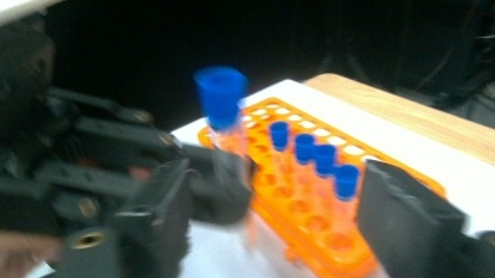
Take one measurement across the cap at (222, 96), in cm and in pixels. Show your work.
Real size ≈ 1.7 cm
Edges: (201, 102), (246, 91)
Apparent size = sqrt((246 - 201)^2 + (102 - 91)^2) = 46 px
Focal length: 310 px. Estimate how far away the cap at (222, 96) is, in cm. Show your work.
Depth = focal length * real size / apparent size = 310 * 1.7 / 46 = 11.5 cm
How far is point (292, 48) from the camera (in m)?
1.417
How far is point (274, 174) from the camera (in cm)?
29.1
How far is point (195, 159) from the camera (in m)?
0.153
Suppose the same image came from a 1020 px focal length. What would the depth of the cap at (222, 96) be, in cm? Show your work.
Depth = focal length * real size / apparent size = 1020 * 1.7 / 46 = 37.7 cm
